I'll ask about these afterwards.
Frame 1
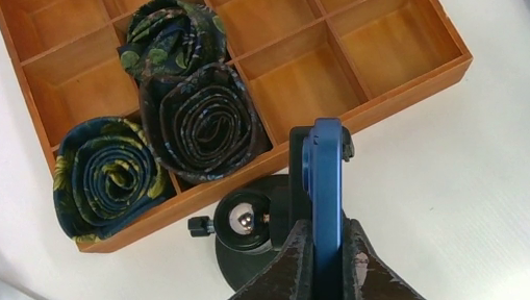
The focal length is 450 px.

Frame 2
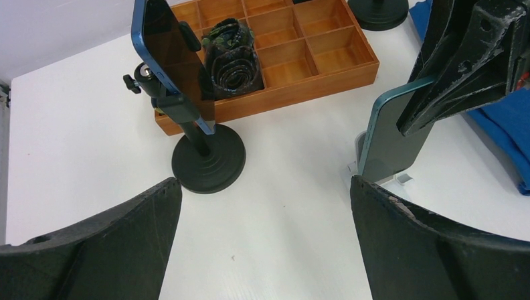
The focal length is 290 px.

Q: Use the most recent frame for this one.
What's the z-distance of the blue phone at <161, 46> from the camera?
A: 212 millimeters.
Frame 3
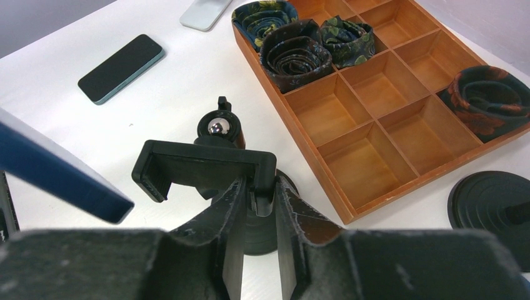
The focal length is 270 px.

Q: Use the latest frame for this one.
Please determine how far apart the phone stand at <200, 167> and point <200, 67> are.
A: 350 millimeters.
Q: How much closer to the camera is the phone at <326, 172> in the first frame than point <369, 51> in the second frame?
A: 319 millimeters.
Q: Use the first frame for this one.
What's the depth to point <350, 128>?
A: 375 millimeters.
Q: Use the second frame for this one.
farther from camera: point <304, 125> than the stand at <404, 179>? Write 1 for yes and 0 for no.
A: 1
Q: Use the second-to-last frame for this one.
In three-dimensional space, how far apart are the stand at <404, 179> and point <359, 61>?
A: 215 millimeters.
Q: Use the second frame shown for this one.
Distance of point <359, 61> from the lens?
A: 479 millimeters.
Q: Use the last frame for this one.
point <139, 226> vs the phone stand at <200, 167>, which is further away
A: Point <139, 226>.
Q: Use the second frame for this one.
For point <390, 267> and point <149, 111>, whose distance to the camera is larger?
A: Point <149, 111>.
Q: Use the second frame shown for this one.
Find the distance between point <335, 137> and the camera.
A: 431 millimeters.
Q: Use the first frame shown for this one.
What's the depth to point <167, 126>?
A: 370 millimeters.
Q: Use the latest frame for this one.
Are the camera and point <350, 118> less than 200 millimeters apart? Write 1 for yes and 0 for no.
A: 0
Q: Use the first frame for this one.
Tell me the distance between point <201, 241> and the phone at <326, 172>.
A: 301 millimeters.
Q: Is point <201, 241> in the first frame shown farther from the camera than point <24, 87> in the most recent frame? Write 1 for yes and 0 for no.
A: 0
